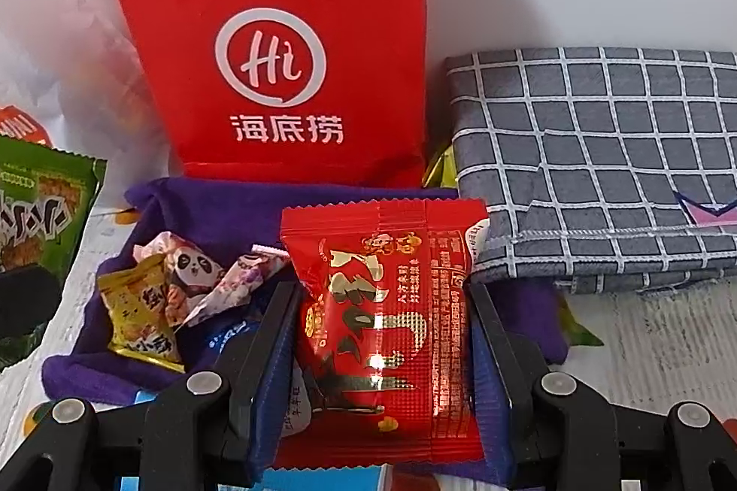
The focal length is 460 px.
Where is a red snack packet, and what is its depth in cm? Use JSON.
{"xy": [382, 335], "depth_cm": 9.6}
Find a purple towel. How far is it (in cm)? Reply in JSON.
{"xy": [223, 216], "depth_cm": 40.0}
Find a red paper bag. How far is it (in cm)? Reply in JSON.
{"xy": [274, 6], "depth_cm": 29.0}
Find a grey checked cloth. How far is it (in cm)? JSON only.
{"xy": [620, 169], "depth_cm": 35.9}
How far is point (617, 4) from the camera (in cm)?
38.3
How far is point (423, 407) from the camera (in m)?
0.09
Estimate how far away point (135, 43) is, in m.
0.31
